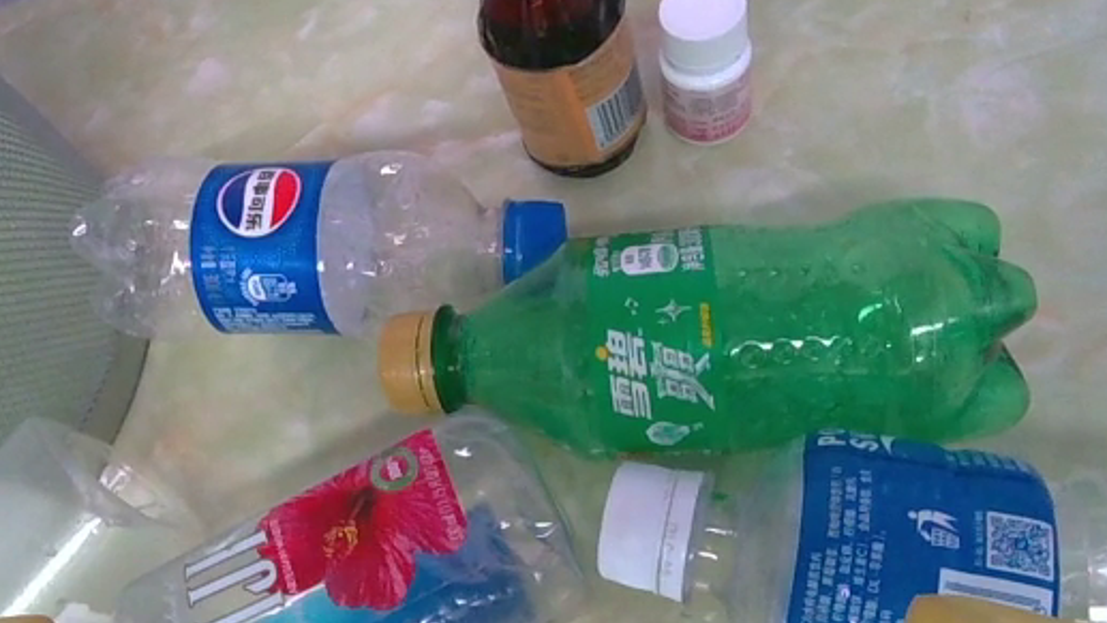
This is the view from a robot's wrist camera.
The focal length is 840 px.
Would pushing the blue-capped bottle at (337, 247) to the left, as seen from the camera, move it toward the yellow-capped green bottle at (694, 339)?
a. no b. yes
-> a
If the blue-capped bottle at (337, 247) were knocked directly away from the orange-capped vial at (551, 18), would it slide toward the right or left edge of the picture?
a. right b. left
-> b
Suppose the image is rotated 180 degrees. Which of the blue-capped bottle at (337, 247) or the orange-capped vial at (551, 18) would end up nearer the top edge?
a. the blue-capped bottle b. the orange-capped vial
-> a
